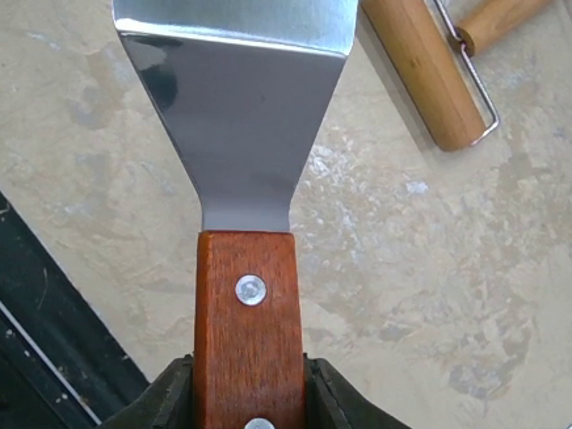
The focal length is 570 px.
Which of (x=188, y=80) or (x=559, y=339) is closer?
(x=188, y=80)

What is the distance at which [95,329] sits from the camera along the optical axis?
326 mm

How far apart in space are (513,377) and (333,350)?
0.506ft

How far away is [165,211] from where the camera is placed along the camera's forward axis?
12.46 inches

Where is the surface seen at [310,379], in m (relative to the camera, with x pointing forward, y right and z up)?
(0.114, 0.005, -0.034)

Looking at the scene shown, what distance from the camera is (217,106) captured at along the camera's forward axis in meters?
0.152

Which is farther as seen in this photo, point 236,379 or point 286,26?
point 286,26

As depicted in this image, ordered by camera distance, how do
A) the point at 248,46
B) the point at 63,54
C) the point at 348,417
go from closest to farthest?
1. the point at 348,417
2. the point at 248,46
3. the point at 63,54

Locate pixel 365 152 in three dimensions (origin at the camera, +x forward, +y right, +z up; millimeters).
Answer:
(356, 48, 37)

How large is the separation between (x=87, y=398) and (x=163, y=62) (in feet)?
0.814

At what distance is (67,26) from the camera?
0.940 feet

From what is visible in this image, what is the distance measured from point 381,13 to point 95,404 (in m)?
0.282

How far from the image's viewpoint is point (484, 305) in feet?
1.333

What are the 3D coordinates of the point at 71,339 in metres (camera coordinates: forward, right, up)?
(0.324, -0.126, -0.073)

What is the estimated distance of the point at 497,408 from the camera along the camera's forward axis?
42.5cm

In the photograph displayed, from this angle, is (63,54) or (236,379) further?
(63,54)

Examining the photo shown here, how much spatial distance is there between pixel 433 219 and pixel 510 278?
82mm

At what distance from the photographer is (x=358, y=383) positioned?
37.8cm

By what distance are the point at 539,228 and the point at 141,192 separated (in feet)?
0.923

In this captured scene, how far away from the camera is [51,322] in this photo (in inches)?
12.53

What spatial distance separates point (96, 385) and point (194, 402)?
0.253m

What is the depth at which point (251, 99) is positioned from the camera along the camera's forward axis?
0.155 m

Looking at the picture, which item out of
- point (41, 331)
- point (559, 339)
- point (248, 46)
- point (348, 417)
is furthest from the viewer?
point (559, 339)
